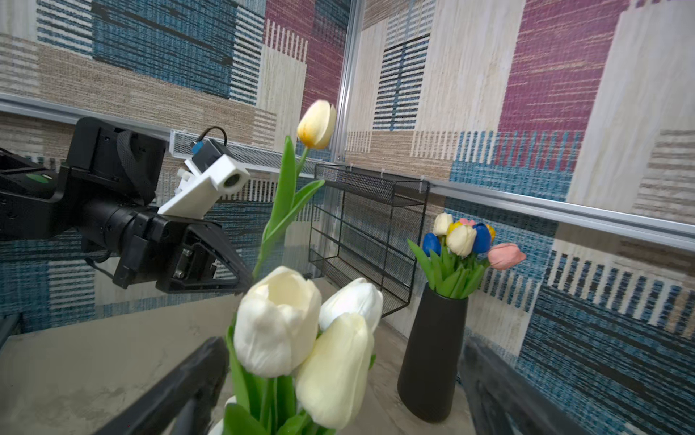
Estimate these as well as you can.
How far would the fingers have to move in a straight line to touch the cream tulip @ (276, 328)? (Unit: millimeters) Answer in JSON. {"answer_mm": 26}
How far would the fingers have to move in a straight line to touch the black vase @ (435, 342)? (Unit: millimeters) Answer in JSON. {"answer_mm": 385}
